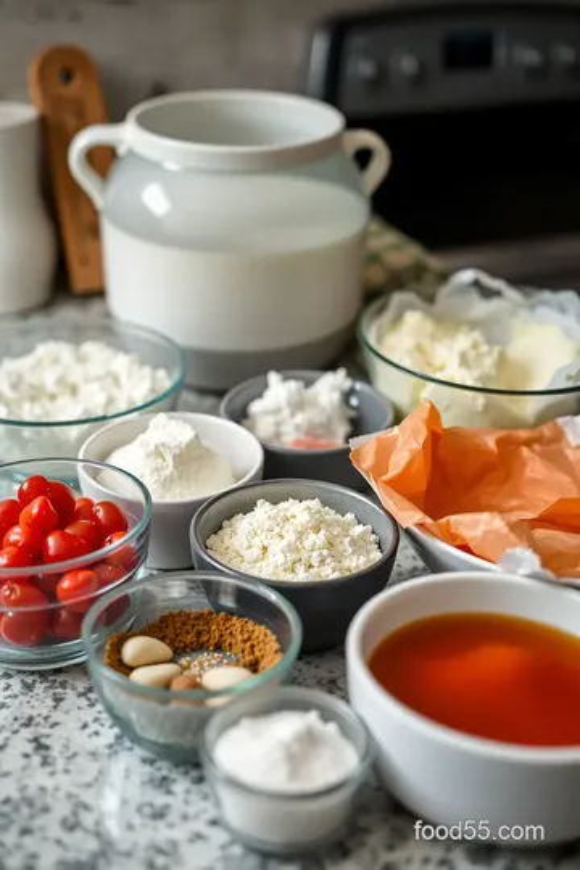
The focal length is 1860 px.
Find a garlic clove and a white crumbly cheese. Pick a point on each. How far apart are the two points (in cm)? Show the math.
Garlic clove: pixel (223, 679), depth ≈ 104.8 cm
White crumbly cheese: pixel (295, 542), depth ≈ 114.2 cm
Difference across the image ≈ 8.3 cm
Depth difference = 114.2 - 104.8 = 9.4 cm
Total distance = √(difference across the image² + depth difference²) = √(8.3² + 9.4²) = 12.5 cm
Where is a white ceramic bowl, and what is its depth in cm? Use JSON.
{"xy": [184, 508], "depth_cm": 119.8}
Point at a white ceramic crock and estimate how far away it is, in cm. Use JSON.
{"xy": [234, 226], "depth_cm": 136.1}
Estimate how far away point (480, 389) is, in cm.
129.4
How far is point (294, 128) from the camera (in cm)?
148.9
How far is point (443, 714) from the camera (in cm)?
102.8
